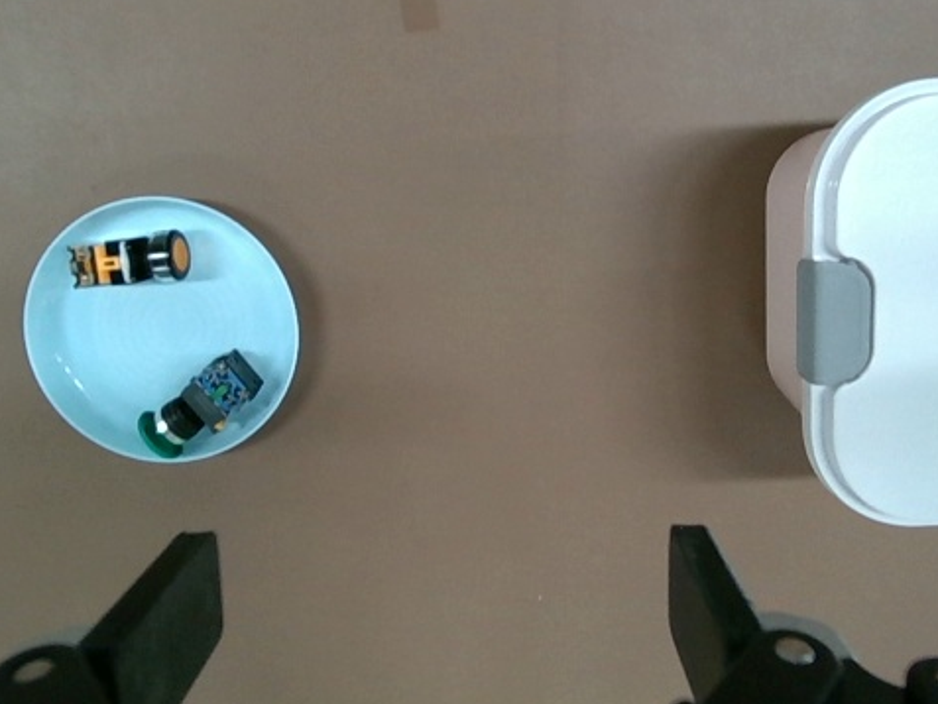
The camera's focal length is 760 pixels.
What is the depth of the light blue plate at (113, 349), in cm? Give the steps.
Physical size ≈ 18.4 cm
Edge pixels: (24, 329), (297, 329)
Apparent size = 297 − 24 = 273 px
Distance from the camera = focal length × physical size / apparent size = 760 × 18.4 / 273 = 51.2 cm
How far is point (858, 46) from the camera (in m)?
0.52
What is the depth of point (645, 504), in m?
0.56
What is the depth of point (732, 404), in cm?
55.0
